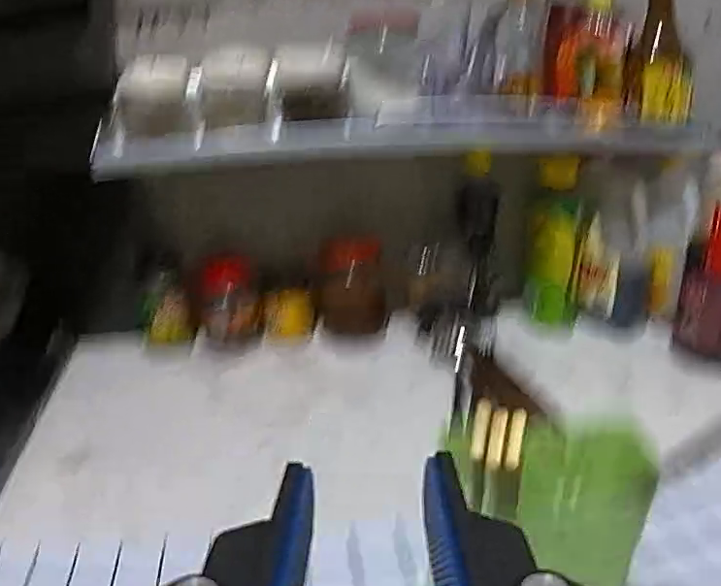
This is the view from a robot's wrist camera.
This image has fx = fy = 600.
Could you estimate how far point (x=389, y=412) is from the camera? 25.6 in
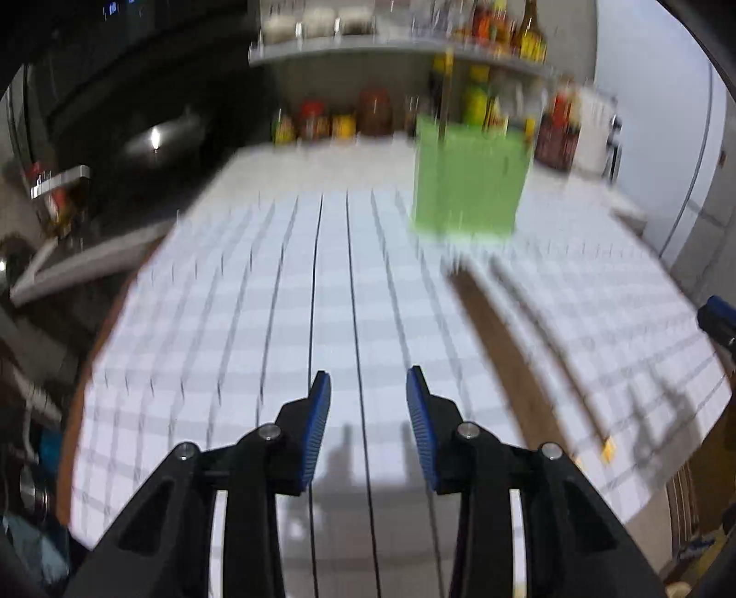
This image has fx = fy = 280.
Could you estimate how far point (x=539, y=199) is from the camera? 18.0 in
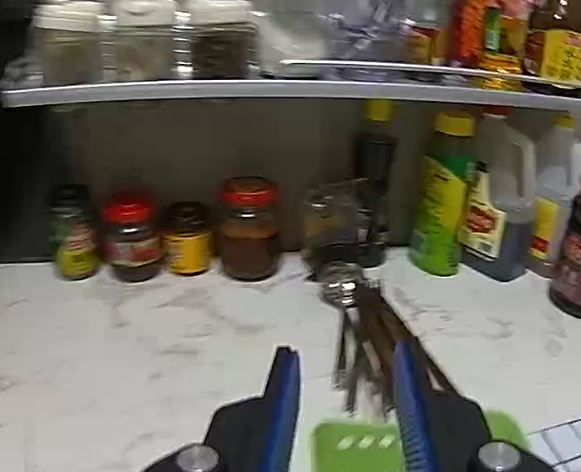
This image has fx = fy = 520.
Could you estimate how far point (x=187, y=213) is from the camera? 28.7 in
